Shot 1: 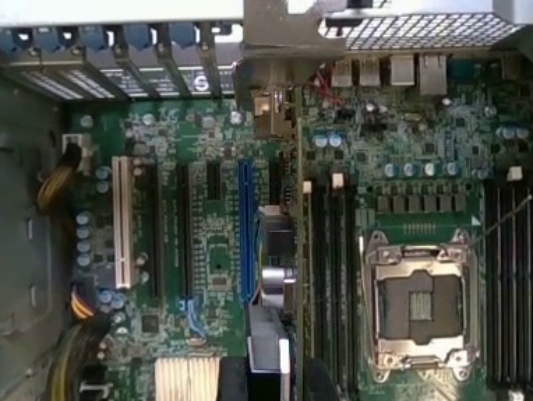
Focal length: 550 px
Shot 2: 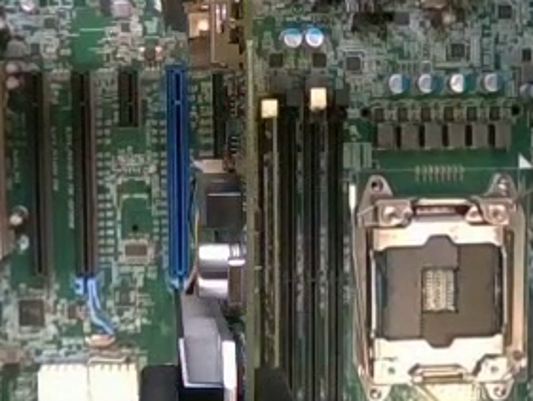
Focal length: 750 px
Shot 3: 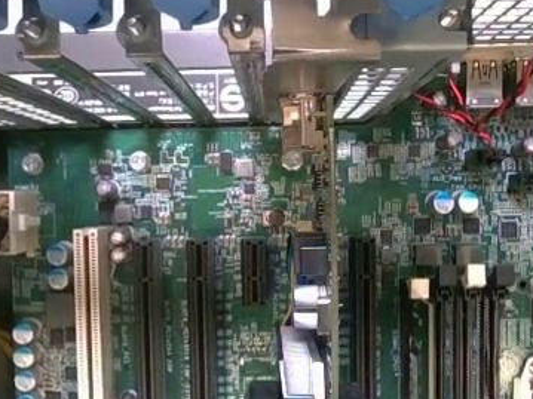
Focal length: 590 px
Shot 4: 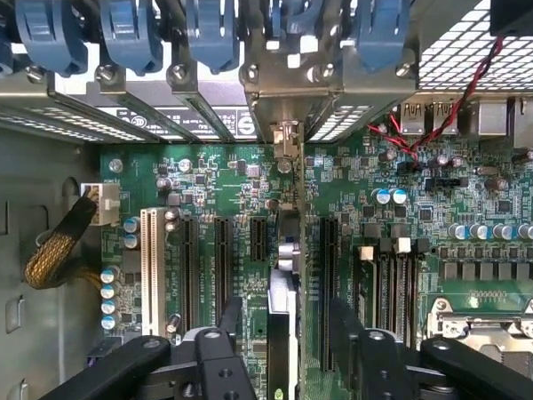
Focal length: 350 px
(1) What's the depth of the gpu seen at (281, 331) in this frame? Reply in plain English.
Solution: I'd say 14.1 centimeters.
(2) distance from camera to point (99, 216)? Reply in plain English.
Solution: The depth is 18.4 centimeters.
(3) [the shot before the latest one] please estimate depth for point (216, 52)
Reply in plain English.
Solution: It's about 12.6 centimeters away.
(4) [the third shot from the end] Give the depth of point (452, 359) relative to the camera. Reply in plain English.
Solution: I'd say 35.1 centimeters.
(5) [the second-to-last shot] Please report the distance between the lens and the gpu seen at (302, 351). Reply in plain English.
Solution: The gpu seen at (302, 351) sits about 15.3 centimeters away.
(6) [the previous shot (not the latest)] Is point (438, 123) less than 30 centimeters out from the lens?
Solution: Yes.
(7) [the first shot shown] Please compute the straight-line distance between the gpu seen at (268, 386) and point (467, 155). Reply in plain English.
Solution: approx 28.6 centimeters
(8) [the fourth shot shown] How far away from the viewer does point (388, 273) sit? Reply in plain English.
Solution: Its depth is about 20.3 centimeters.
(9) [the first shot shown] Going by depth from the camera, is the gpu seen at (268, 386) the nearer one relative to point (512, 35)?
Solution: Yes.
